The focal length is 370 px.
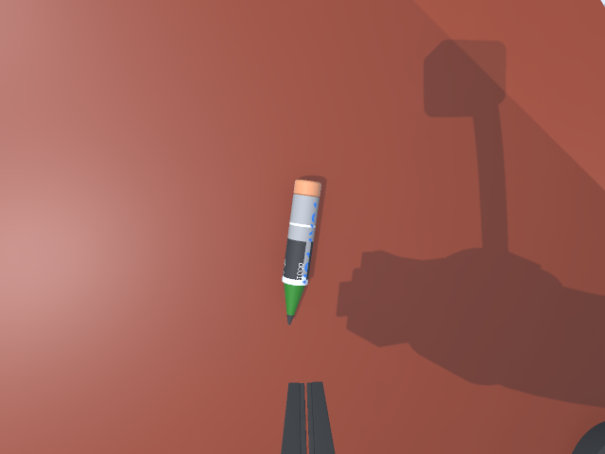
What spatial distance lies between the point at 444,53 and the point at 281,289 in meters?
0.21

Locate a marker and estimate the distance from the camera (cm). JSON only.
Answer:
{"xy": [300, 242], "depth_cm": 24.2}

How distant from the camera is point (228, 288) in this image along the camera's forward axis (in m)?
0.25

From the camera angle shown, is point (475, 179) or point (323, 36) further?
point (475, 179)

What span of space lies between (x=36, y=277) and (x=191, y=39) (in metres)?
0.17

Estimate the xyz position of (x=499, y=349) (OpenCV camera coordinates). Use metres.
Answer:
(0.166, 0.103, 0.311)

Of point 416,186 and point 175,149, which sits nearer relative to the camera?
point 175,149

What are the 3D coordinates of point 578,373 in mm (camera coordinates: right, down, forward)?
(250, 133, 335)

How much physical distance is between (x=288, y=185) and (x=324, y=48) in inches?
3.76

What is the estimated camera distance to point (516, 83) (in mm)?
287

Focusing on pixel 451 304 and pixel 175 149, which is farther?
pixel 451 304

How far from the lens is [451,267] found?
29.1 cm

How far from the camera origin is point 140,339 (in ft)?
0.79

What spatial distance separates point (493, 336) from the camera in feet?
1.01

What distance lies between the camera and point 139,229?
0.23 meters

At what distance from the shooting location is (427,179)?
0.912 feet

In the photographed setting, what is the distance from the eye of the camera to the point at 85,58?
0.713 feet

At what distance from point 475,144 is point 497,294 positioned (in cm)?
12.4
